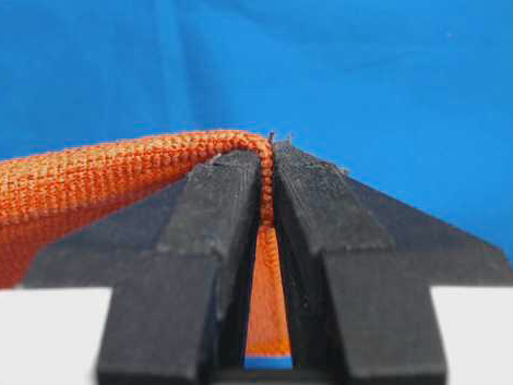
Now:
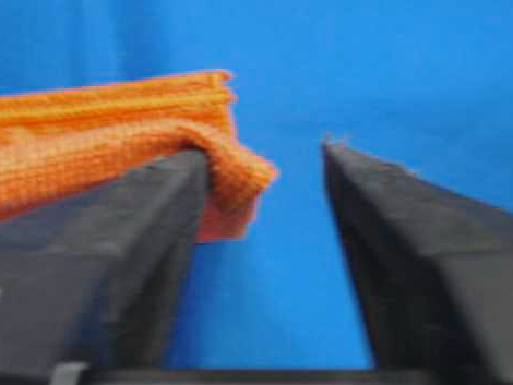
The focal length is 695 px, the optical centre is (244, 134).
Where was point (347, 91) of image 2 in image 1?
hidden
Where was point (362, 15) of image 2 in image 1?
[394, 136]
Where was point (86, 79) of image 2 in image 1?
hidden
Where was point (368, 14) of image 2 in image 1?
[399, 135]
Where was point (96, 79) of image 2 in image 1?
hidden
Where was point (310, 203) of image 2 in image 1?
hidden
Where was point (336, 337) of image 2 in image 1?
out of view
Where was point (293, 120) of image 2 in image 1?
hidden
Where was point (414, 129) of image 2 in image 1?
hidden
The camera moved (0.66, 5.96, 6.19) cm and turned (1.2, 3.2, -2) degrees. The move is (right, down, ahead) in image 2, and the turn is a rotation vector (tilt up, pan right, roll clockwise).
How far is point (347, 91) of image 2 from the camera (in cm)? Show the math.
Same point in image 1: hidden, so can't triangulate
Estimated depth ≈ 26.8 cm
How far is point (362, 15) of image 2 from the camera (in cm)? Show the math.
Same point in image 1: (394, 136)
Lens distortion: small
Corrected for the turn = (394, 136) rotated by (-1.2, -3.2, 2) degrees = (353, 155)
Parallax in y = 155 - 15 = 140 px
Pixels from centre = 155 - 134 = 21 px
Depth = (focal length × move down - pixels from centre × move ahead) / parallax = (695 × 5.96 - 21 × 6.19) / 140 = (4142.2 - 129.99) / 140 = 4012.21 / 140 = 28.7 cm
